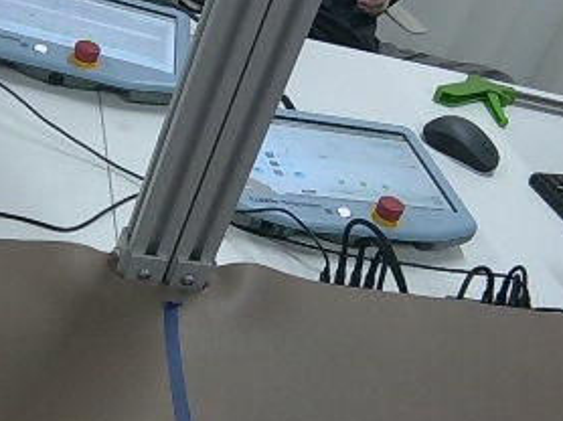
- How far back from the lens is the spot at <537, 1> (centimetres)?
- Somewhere near 271.5 centimetres.
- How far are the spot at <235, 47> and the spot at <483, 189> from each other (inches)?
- Roughly 27.9 inches.
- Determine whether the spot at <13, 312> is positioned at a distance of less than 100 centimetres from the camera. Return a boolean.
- True
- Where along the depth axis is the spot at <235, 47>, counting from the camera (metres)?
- Its depth is about 0.565 metres.
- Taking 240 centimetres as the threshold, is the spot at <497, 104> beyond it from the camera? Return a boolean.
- False
